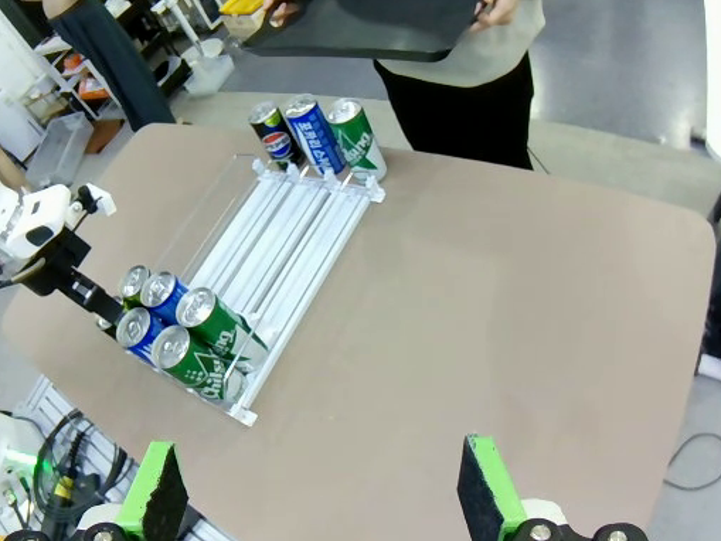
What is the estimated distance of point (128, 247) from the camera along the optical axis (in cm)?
89.7

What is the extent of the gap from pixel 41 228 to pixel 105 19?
6.962 feet

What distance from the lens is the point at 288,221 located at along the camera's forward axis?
2.551 ft

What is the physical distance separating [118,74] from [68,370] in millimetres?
1988

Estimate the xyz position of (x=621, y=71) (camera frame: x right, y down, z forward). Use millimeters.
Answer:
(1167, -888, 1983)

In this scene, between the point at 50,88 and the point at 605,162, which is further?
the point at 50,88

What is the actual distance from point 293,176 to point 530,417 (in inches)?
20.28

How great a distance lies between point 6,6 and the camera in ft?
9.870

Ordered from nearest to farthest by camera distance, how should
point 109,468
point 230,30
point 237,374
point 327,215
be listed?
1. point 237,374
2. point 327,215
3. point 109,468
4. point 230,30

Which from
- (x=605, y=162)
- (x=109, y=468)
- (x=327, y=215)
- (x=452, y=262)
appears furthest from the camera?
(x=605, y=162)

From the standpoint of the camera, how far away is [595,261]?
1.915 ft

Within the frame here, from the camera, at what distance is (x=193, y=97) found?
2.971 meters

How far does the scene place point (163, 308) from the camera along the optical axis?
1.896 ft

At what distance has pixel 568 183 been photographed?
2.145 feet

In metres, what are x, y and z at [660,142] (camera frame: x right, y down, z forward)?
(1.163, -0.499, 1.721)

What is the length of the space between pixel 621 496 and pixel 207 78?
3.001 meters

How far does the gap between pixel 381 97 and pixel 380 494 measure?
2.124m

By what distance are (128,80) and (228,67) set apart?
2.705 ft

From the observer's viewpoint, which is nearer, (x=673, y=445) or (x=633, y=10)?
(x=673, y=445)

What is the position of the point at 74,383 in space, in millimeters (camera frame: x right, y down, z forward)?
(-475, 186, 753)

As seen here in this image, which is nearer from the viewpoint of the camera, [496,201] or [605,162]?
[496,201]

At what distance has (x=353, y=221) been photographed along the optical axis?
0.732m

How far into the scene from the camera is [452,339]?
593 mm
